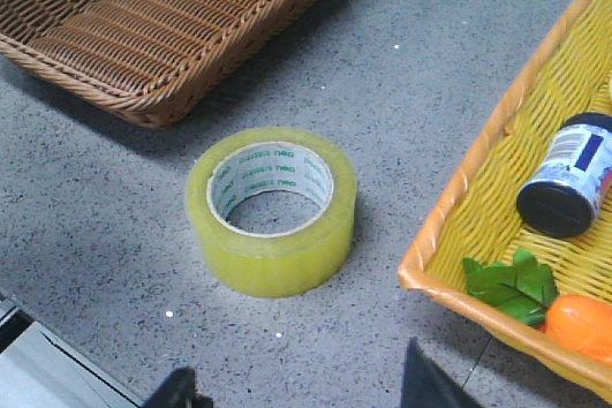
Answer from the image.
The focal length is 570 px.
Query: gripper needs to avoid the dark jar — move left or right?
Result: Left.
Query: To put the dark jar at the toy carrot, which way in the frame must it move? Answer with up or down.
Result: Down.
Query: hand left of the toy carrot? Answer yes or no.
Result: Yes.
